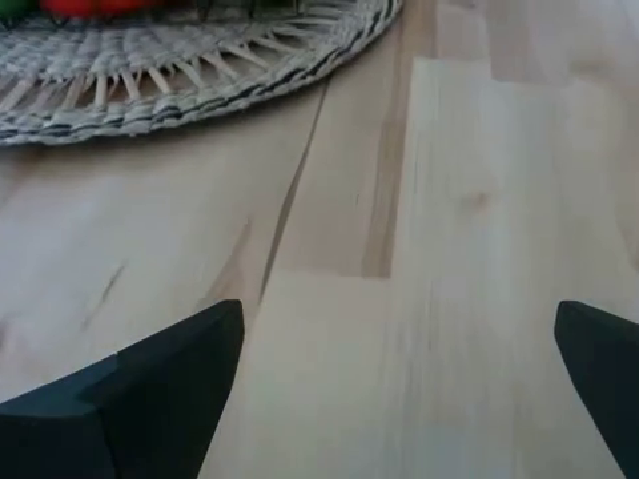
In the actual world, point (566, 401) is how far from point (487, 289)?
I'd say 1.6in.
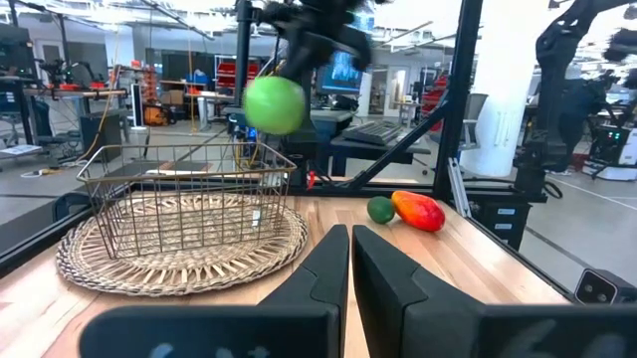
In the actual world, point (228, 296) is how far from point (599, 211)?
I'd say 131.6in.
